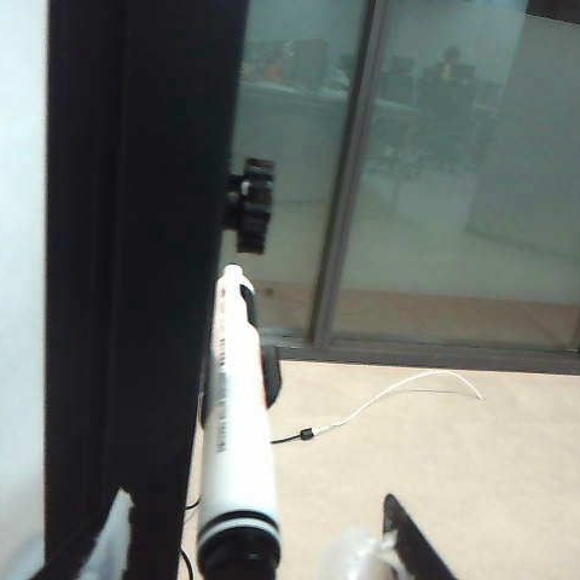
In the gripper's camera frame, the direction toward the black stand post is up.
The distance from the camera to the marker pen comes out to 12.4 cm.
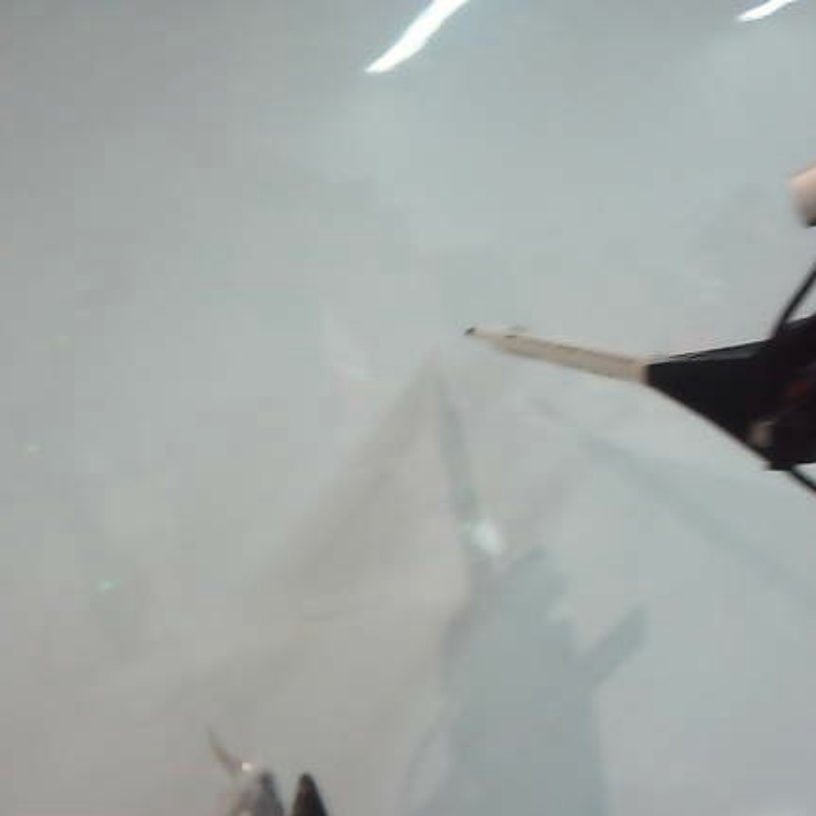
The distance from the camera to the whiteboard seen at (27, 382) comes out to 48.1 cm.
